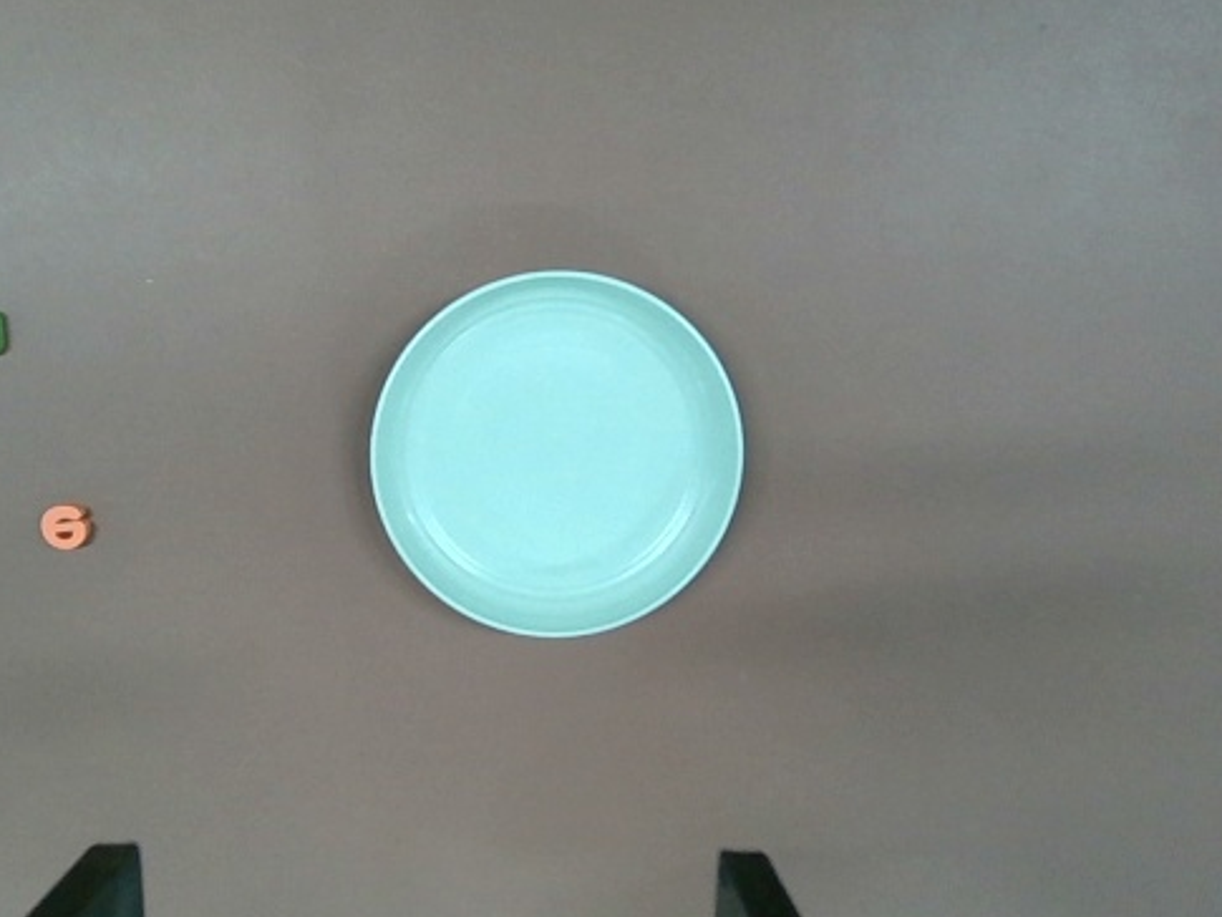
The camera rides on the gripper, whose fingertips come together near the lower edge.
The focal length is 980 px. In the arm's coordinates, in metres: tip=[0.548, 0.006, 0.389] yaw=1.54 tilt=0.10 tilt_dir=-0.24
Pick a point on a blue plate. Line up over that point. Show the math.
Blue plate: at (555, 424)
Spot straight below the gripper: (490, 477)
Offset right in the image ~ 0.035 m
Offset up in the image ~ 0.029 m
Image right, in the arm's axes = (cos(yaw), sin(yaw)) = (cos(1.54), sin(1.54)) = (0.031, 1.000)
Image up, in the arm's axes = (-sin(yaw), cos(yaw)) = (-1.000, 0.031)
Move = offset right * image right + offset up * image up = 0.035 * (0.031, 1.000) + 0.029 * (-1.000, 0.031) = (-0.028, 0.036) m
New position = tip + move = (0.548, 0.006) + (-0.028, 0.036) = (0.520, 0.042) m
Length of the move = sqrt((-0.028)**2 + 0.036**2) = 0.046 m
Already lined up (within 0.02 m)? 0.046 >= 0.02, so no
